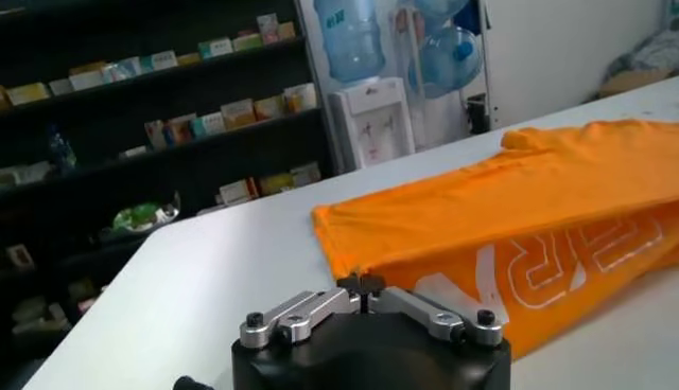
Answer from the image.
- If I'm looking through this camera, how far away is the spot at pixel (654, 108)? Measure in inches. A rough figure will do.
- Roughly 23 inches.
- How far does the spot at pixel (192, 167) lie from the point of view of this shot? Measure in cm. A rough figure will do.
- 177 centimeters.
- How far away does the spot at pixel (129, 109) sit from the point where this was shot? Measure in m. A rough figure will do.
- Roughly 1.67 meters.
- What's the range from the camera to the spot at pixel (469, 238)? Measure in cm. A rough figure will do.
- 35 centimeters.
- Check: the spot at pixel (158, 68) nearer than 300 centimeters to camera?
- yes
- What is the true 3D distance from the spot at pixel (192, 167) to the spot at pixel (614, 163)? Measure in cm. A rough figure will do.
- approx 173 centimeters
